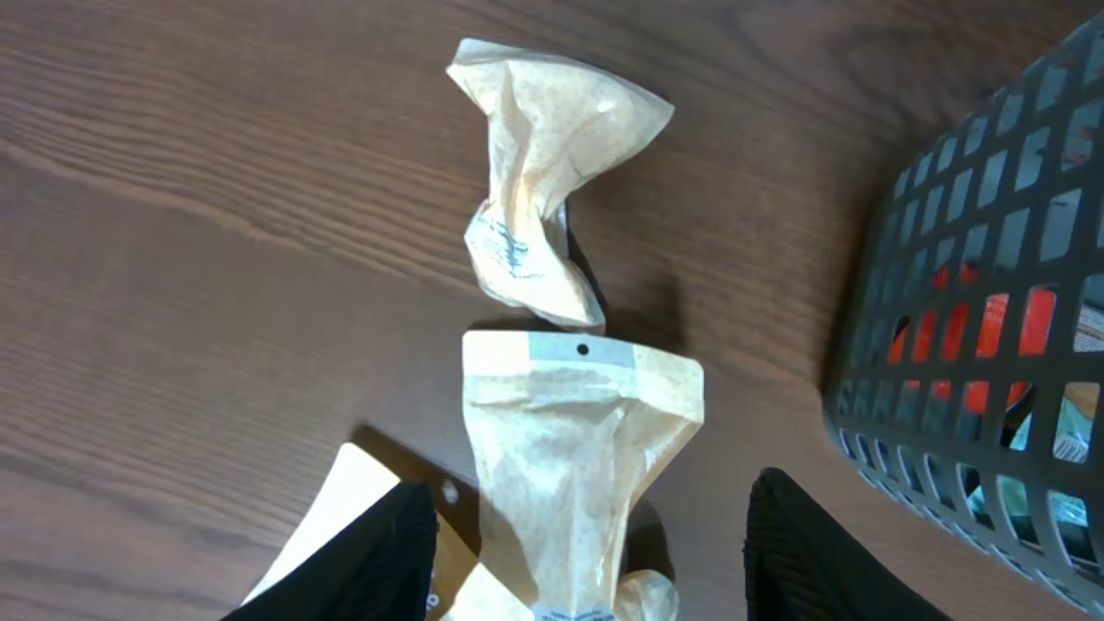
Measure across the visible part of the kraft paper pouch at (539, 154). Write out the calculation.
True span ≈ 15.5 cm
Edges: (493, 296), (569, 62)
Apparent span = √((569 - 493)² + (296 - 62)²) = 246 px
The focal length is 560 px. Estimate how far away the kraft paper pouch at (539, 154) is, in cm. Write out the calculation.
Depth = focal length · true span / apparent span = 560 · 15.5 / 246 = 35.3 cm
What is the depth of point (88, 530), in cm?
36.0
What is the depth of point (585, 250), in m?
0.385
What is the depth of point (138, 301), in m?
0.374
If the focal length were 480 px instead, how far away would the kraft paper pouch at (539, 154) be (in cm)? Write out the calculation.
Depth = focal length · true span / apparent span = 480 · 15.5 / 246 = 30.2 cm
